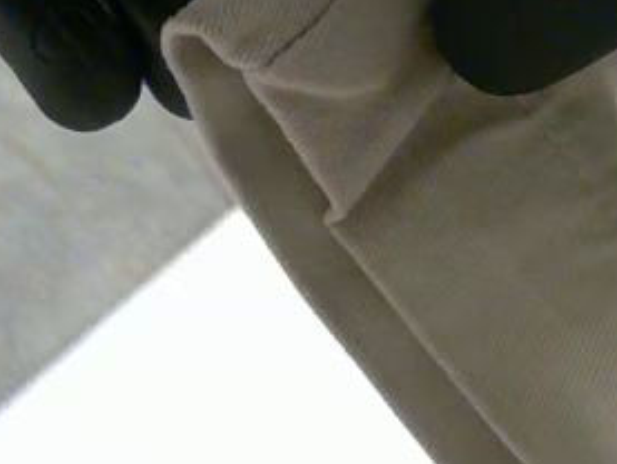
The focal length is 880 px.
How far is the spot at (45, 429) from the spot at (183, 308), in centimeters? Reply in plain English.
Answer:
Somewhere around 11.9 cm.
Which one is more in the foreground, the spot at (188, 244) or the spot at (45, 429)? Reply in plain English.
Answer:
The spot at (45, 429) is closer.
what is distance of the spot at (145, 186) to the camera
Measure in centimeters. Reply in plain English.
Answer:
Maybe 66.4 cm.
Looking at this photo, what's the depth of the spot at (23, 228), in centimeters? Reply in plain English.
Answer:
About 62.6 cm.
From this vantage point, how far off is the spot at (183, 308), in centimeters? Reply in plain English.
Answer:
Somewhere near 62.4 cm.
What distance is the spot at (116, 275) from the camera at, in centimeters? Reply in plain English.
Answer:
67.1 cm from the camera.
Camera distance of the spot at (203, 170), in centimeters? Reply in plain English.
Answer:
Its depth is about 68.7 cm.
